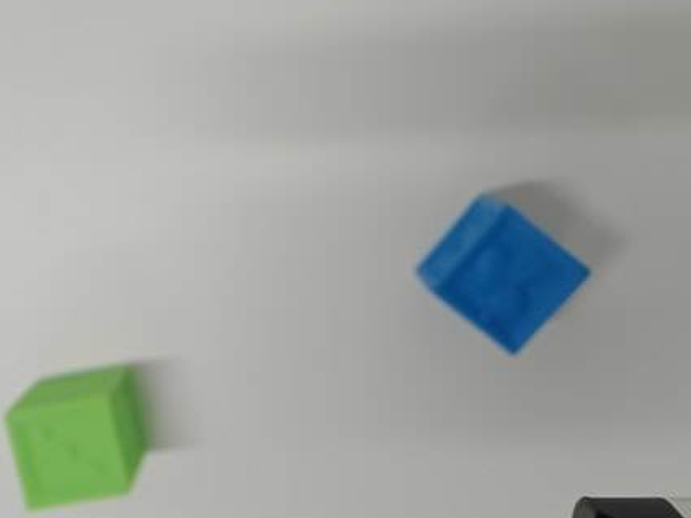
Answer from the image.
[request] Turn the image a quarter turn counterclockwise. Which of the blue cube located at (503,272) or the green cube located at (75,438) would then be further right?
[reply] The green cube.
[request] With x counting up from the image's left edge, would assigning the blue cube located at (503,272)'s x to the green cube located at (75,438) by mistake give an x that is too small or too large?
[reply] Too large.
[request] After rotating the image a quarter turn to the left, would the green cube located at (75,438) sit below or above the blue cube located at (503,272)?
[reply] Below.
